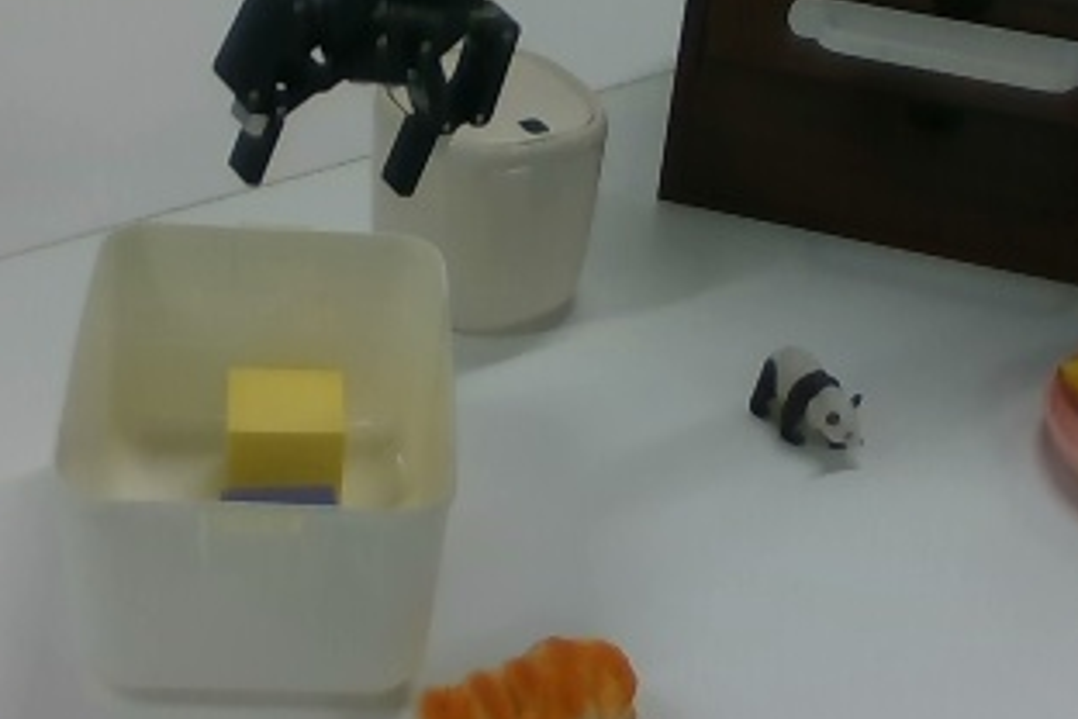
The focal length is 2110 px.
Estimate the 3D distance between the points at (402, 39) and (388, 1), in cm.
2.4
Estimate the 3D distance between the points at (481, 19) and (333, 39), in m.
0.08
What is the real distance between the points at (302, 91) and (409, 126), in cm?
8.7
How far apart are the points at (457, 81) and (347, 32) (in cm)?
9.5
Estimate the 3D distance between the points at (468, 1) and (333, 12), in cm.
6.1
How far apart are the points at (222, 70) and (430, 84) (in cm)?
10.2
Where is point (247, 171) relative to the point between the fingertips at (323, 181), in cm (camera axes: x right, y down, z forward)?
-3.2, -0.3, -3.8
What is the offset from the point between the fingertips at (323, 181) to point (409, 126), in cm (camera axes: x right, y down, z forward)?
4.1, -2.8, 1.8
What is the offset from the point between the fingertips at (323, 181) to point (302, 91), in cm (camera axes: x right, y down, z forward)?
-0.4, -3.8, -5.6
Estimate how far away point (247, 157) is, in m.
0.98
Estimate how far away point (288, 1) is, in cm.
93.7
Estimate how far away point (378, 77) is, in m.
0.99
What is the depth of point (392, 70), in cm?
99.6
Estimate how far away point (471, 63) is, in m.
1.04
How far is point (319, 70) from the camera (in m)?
0.96
